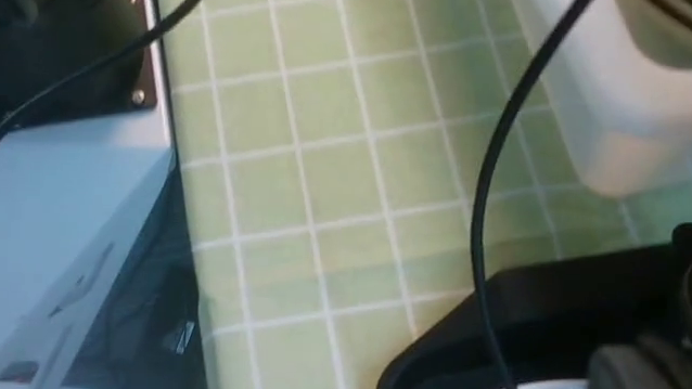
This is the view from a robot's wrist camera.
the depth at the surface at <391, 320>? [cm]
48.4 cm.

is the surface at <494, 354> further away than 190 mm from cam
yep

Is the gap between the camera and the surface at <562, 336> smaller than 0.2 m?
nope

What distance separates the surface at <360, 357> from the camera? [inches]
The camera is 18.8 in from the surface at <360, 357>.

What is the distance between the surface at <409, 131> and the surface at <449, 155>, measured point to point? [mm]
My estimate is 25 mm.

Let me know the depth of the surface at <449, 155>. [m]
0.522 m or so.

